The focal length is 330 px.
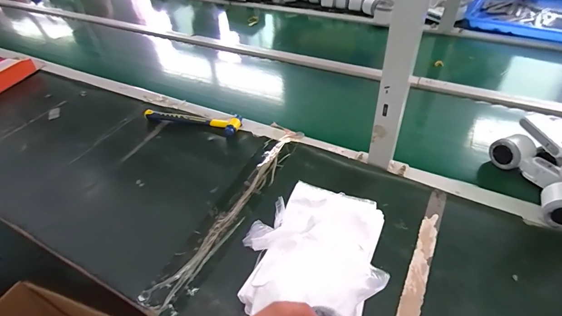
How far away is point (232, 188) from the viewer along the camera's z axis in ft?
2.064

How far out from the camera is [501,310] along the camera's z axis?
436mm

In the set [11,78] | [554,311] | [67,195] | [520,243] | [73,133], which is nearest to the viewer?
[554,311]

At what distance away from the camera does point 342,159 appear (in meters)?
0.638

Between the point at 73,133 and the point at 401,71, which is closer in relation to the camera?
the point at 401,71

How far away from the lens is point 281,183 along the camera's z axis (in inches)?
24.37

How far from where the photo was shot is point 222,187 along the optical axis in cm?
63.7

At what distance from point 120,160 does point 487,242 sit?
0.713m

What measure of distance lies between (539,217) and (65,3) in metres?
2.052

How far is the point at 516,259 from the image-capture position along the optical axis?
19.21 inches

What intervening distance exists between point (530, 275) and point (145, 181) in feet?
2.201

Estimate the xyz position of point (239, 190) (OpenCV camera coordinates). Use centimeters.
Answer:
(-7.9, 6.2, 62.3)

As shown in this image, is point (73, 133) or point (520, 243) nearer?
point (520, 243)

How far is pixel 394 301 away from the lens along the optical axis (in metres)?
0.460

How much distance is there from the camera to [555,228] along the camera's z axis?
1.687 feet

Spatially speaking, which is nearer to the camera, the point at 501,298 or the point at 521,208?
the point at 501,298

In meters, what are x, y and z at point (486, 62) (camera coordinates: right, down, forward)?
(0.779, -0.362, 1.239)

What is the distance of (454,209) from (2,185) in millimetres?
876

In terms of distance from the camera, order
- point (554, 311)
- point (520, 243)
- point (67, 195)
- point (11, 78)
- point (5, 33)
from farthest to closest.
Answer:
point (5, 33)
point (11, 78)
point (67, 195)
point (520, 243)
point (554, 311)

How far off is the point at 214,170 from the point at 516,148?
1.890ft

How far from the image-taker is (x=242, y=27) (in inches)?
57.44

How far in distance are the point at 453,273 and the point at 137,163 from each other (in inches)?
24.31

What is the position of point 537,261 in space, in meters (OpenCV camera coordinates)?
(0.379, 0.153, 0.483)
